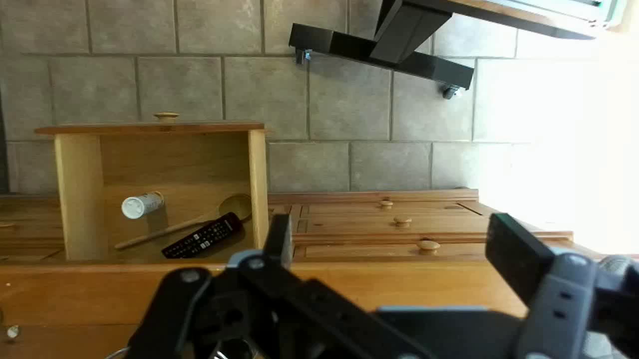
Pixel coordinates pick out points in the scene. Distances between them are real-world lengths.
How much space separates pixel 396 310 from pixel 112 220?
0.79 meters

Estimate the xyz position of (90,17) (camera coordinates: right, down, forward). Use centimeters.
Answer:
(-79.4, -56.6, 126.0)

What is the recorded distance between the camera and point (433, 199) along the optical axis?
1.28 metres

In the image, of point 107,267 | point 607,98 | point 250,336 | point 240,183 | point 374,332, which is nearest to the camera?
point 374,332

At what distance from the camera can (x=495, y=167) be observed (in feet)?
4.50

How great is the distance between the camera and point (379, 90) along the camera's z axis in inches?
52.49

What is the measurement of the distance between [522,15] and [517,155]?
0.77 metres

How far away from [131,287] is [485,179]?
1.25 meters

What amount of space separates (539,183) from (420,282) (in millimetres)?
1087

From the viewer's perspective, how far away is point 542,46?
132.3cm

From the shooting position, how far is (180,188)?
746 millimetres

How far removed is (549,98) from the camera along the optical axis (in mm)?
1340

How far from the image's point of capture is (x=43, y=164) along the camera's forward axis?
132.1 centimetres

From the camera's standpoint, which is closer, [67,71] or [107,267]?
[107,267]

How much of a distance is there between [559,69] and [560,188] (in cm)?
43.7

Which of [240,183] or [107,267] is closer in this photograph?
[107,267]

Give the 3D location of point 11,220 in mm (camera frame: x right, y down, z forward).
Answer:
(-847, 106, 1002)

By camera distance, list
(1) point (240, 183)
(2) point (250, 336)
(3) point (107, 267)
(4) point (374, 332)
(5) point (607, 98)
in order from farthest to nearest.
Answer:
(5) point (607, 98)
(1) point (240, 183)
(3) point (107, 267)
(2) point (250, 336)
(4) point (374, 332)

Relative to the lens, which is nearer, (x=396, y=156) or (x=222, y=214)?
(x=222, y=214)

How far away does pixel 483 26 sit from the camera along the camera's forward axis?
131.4 cm

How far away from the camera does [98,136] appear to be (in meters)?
0.72

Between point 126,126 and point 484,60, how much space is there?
1.21 m

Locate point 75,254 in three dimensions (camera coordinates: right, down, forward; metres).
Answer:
(-0.436, 0.129, 0.649)
